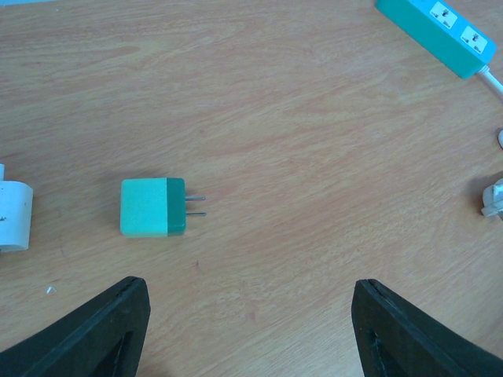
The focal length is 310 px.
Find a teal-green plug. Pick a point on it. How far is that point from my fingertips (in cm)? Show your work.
Where the fingertips would meet: at (251, 295), depth ≈ 9.5 cm
Teal-green plug: at (152, 202), depth ≈ 21.8 cm
Forward = object depth − fingertip depth = 21.8 − 9.5 = 12.3 cm
Right of the fingertips ≈ -6.9 cm
Down from the fingertips ≈ -2.2 cm
Total distance = √(forward² + right² + down²) = √(12.3² + (-6.9)² + (-2.2)²) = 14.3 cm
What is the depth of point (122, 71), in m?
0.275
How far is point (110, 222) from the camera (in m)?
0.231
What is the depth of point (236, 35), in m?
0.325
